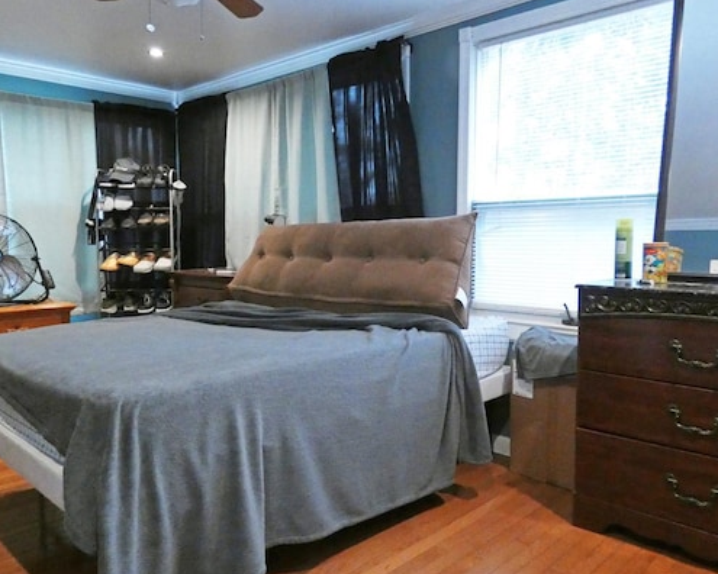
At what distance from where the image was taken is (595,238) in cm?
266

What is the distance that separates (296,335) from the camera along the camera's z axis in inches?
81.9

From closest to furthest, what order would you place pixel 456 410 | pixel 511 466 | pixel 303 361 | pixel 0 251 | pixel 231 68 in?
pixel 303 361
pixel 456 410
pixel 511 466
pixel 0 251
pixel 231 68

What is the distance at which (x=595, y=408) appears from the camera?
2.02 metres

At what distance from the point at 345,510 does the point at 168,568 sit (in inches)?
24.5

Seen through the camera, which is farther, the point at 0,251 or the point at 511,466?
the point at 0,251

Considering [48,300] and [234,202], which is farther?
[234,202]

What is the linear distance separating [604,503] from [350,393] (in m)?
0.97

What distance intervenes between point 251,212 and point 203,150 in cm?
77

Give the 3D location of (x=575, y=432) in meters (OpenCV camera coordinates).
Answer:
(0.79, 0.53, 2.15)

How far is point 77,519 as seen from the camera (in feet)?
4.21

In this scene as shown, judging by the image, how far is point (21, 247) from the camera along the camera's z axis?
11.6 feet

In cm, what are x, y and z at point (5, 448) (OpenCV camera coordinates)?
(-104, 47, 165)

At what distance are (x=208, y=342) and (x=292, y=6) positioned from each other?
1896mm

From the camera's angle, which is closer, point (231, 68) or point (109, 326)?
point (109, 326)

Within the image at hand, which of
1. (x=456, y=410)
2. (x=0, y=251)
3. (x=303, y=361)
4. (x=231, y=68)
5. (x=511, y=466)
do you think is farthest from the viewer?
(x=231, y=68)

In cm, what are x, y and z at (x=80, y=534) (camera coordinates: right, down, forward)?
(-63, 56, 128)

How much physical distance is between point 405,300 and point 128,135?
9.98 ft

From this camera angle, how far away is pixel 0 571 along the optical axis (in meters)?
1.74

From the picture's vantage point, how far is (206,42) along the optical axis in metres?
3.45

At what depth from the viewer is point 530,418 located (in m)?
2.53

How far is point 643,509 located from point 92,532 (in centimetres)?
167

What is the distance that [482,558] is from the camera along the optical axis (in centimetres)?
187
